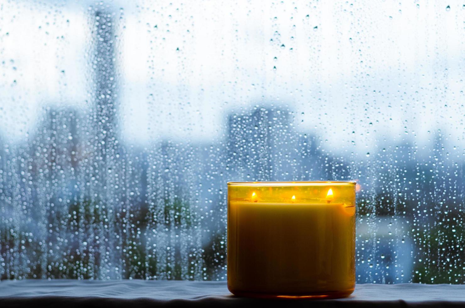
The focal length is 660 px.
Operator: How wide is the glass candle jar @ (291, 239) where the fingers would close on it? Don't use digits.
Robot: Ten centimetres.
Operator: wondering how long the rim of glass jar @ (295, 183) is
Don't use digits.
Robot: Eleven centimetres.
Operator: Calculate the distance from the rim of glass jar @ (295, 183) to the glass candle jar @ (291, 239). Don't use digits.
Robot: Five centimetres.
